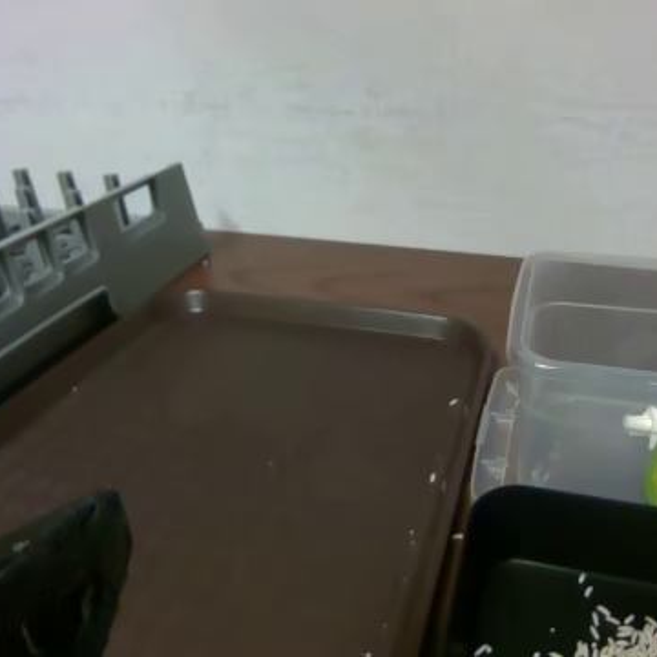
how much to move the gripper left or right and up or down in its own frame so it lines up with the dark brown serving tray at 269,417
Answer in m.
0.096 m left, 0.145 m down
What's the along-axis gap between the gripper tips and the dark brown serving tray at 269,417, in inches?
about 10.1 in
